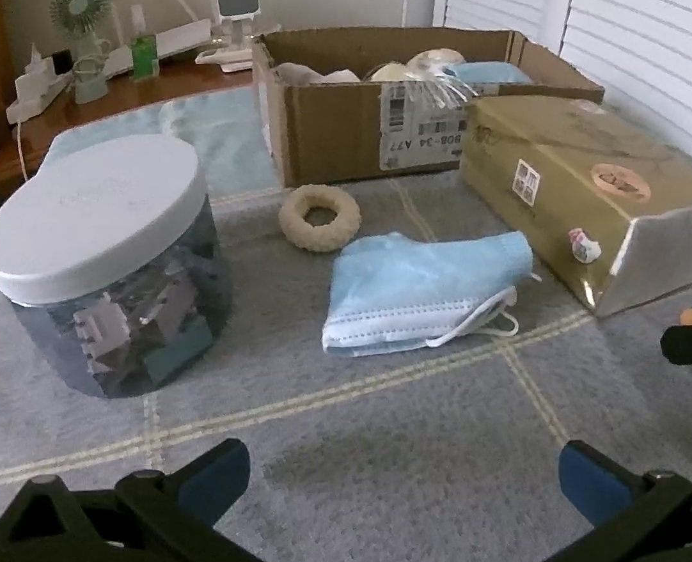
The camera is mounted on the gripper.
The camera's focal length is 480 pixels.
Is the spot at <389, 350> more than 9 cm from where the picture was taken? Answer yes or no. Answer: Yes
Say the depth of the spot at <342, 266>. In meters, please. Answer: It's about 0.195 m away.
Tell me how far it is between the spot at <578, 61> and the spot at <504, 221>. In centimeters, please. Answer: Roughly 39.6 cm in a straight line.
